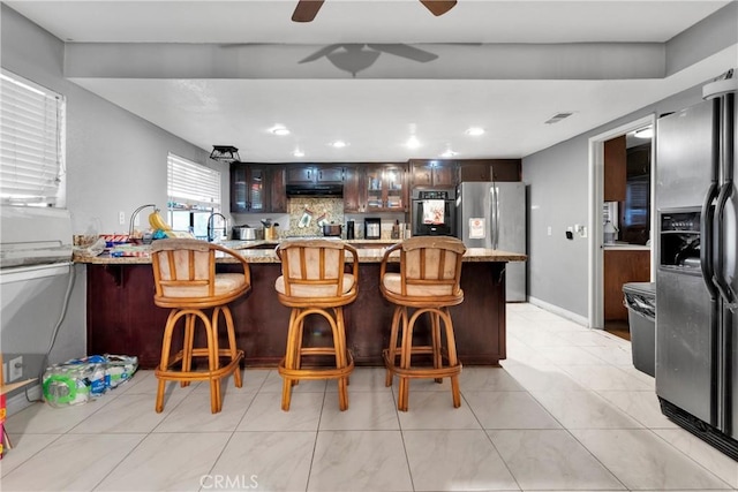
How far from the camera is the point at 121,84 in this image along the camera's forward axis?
2.62 m

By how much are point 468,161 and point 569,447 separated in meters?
4.36

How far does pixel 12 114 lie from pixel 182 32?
1113 millimetres

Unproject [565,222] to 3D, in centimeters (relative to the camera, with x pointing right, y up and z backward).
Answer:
(235, 28, -425)

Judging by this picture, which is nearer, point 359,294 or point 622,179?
point 359,294

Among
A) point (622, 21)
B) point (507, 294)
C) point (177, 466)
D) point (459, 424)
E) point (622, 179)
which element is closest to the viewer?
point (177, 466)

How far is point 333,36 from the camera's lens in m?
2.40

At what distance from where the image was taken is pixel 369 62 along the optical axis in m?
2.52

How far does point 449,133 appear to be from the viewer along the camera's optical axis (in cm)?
398

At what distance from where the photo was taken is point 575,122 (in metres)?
3.58

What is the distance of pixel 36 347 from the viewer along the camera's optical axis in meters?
2.19

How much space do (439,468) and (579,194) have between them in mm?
3551

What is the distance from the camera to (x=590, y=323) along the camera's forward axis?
379 centimetres

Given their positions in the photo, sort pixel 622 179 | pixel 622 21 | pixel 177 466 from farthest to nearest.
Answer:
pixel 622 179, pixel 622 21, pixel 177 466

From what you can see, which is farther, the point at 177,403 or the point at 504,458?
the point at 177,403

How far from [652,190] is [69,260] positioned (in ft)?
15.3

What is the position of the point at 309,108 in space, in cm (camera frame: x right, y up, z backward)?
(-53, 122, -315)

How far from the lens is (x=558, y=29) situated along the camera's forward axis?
234 centimetres

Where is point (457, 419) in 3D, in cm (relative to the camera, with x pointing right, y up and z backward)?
(48, -94, -193)

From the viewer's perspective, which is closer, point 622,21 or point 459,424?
point 459,424

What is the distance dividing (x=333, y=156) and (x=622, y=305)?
4058 mm

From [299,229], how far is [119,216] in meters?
3.07

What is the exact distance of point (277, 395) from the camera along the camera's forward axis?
7.29 feet
